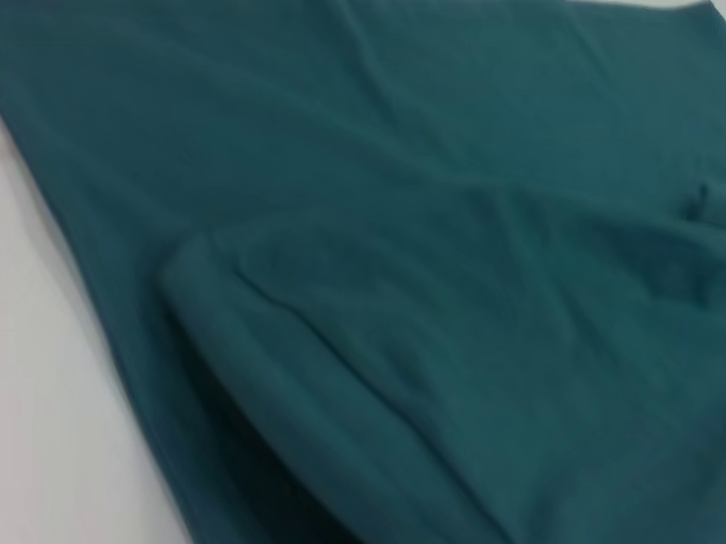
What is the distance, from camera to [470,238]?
39.4 cm

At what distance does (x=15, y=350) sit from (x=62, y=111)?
4.55 inches

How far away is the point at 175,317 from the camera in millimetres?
305

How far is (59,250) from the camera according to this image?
0.311 m

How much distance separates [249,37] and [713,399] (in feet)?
0.864

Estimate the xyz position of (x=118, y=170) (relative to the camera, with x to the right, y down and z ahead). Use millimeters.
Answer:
(-90, -37, 346)

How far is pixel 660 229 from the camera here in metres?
0.437

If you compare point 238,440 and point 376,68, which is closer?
point 238,440

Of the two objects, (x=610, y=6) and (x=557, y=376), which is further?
(x=610, y=6)

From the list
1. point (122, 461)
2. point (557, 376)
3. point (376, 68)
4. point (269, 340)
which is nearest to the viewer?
point (122, 461)

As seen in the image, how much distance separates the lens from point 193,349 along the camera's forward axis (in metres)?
0.297

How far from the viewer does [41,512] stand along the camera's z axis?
0.248 metres

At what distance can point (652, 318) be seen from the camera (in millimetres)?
400

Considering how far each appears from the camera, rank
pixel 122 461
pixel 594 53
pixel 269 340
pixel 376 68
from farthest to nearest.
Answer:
1. pixel 594 53
2. pixel 376 68
3. pixel 269 340
4. pixel 122 461

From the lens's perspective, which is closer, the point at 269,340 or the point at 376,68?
the point at 269,340

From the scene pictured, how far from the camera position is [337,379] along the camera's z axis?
30.8 cm

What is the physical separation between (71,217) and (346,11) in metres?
0.220

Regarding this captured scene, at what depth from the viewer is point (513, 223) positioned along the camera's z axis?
41.2cm

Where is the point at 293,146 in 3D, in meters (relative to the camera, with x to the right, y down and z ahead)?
(-0.030, -0.053, 0.395)

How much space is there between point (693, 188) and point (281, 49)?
0.227 meters

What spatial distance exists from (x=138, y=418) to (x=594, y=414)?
0.557ft

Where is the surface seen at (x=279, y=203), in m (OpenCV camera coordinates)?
(-0.033, -0.027, 0.366)

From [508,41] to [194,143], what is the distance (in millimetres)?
236
